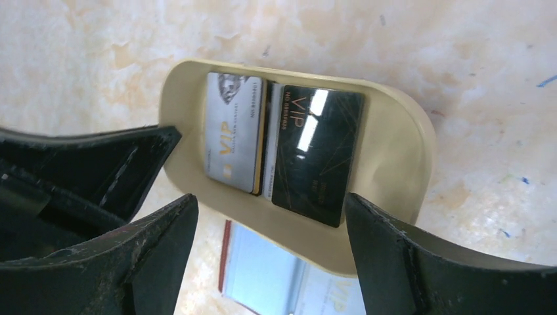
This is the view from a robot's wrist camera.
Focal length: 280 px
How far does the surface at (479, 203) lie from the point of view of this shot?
Approximately 17.5 cm
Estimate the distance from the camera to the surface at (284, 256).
Approximately 23.4 cm
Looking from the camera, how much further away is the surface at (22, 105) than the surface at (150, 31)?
Approximately 14.7 cm
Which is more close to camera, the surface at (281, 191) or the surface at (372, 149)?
The surface at (372, 149)
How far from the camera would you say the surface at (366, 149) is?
Approximately 17.0 cm
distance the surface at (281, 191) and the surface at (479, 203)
Approximately 12.6 cm
